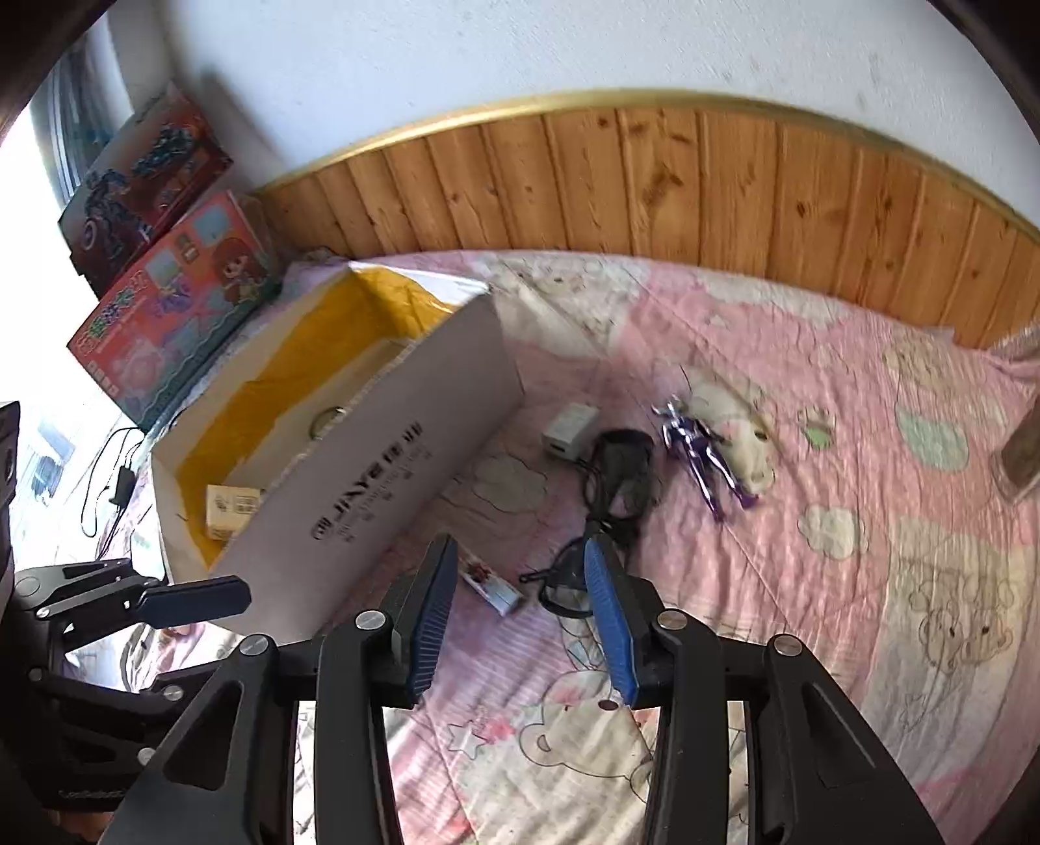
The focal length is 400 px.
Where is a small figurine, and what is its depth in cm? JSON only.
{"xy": [684, 435], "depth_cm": 29.1}
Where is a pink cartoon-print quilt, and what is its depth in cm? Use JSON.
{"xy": [846, 526], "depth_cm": 21.9}
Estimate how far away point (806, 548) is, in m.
0.221
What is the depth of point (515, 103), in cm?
33.5
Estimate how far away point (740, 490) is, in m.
0.257
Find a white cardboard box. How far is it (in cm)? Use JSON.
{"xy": [424, 403], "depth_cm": 26.4}
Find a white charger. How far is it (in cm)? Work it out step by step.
Pixel: (565, 438)
Endpoints: (557, 416), (588, 444)
Span in the image = √((588 − 557)² + (444 − 416)²) = 42 px
True span ≈ 3.4 cm
Distance from the camera = focal length × true span ÷ span in the image = 400 × 3.4 ÷ 42 = 32.4 cm
